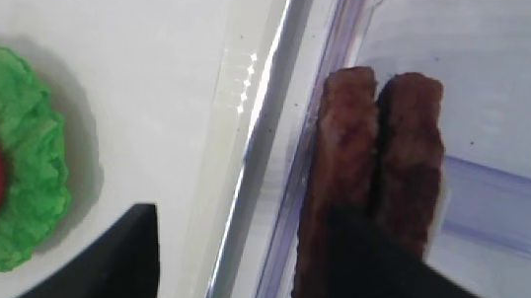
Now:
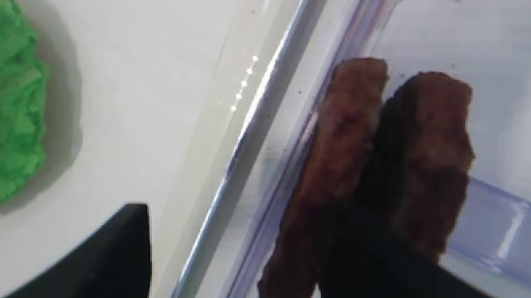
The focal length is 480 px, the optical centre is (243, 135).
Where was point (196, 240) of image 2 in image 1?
[219, 255]
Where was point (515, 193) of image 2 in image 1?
[517, 172]
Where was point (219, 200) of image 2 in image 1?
[235, 216]
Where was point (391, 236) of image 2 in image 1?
on the gripper
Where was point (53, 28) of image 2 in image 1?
[63, 78]
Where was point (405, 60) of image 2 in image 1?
[390, 60]
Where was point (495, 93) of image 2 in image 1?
[482, 79]
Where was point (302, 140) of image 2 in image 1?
[304, 150]
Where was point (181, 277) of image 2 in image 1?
[209, 289]
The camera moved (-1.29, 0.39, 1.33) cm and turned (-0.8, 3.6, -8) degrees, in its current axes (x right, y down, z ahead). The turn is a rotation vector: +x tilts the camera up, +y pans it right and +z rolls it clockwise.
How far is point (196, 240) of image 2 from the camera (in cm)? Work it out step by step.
In image 1: (219, 255)
Lens distortion: small
With the camera's turn undone = (219, 255) rotated by (0.8, -3.6, 8) degrees = (173, 242)
Disparity in x = 173 - 196 = -23 px
Pixels from centre = 173 - 243 = -70 px
Depth = (focal length * move right - pixels from centre * move ahead) / disparity = (480 * (-1.29) - (-70) * 1.33) / (-23) = (-619.2 - (-93.1)) / (-23) = -526.1 / (-23) = 22.9 cm
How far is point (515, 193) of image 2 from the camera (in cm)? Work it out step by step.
In image 1: (517, 172)
Lens distortion: small
With the camera's turn undone = (517, 172) rotated by (0.8, -3.6, 8) degrees = (471, 199)
Disparity in x = 471 - 515 = -44 px
Pixels from centre = 471 - 243 = 228 px
Depth = (focal length * move right - pixels from centre * move ahead) / disparity = (480 * (-1.29) - 228 * 1.33) / (-44) = (-619.2 - 303.24) / (-44) = -922.44 / (-44) = 21.0 cm
